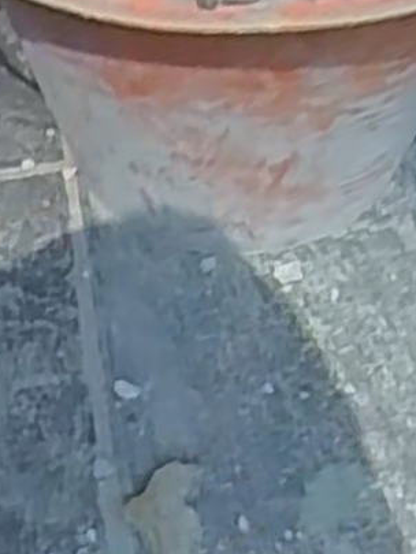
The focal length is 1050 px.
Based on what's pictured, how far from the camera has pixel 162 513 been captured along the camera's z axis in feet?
1.544

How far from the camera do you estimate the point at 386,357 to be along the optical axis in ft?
1.742

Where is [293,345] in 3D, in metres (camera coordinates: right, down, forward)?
(0.043, 0.034, 0.535)

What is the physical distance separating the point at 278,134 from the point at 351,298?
11.3 cm

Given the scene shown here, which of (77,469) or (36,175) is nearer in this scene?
(77,469)

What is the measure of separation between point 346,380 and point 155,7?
0.217 meters

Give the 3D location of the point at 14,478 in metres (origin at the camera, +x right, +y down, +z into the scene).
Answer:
(-0.091, 0.095, 0.490)

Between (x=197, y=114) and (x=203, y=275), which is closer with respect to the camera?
(x=197, y=114)

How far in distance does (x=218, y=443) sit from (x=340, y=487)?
0.193ft

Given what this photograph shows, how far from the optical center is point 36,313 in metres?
0.548

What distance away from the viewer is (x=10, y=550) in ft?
1.536

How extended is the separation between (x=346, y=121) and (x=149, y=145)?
0.092 meters

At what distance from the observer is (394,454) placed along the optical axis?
0.496 metres

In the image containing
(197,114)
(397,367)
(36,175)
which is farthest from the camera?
(36,175)

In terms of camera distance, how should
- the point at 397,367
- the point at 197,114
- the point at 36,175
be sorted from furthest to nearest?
1. the point at 36,175
2. the point at 397,367
3. the point at 197,114

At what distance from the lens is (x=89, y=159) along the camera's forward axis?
0.553 metres

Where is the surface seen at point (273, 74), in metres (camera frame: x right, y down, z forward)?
(0.027, -0.085, 0.443)

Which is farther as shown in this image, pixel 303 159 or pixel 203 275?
pixel 203 275

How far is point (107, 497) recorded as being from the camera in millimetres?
482

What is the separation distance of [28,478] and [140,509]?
2.28 inches

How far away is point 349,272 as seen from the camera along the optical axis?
22.23 inches

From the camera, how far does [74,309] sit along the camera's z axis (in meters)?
0.549

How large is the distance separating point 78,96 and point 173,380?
14.7 cm
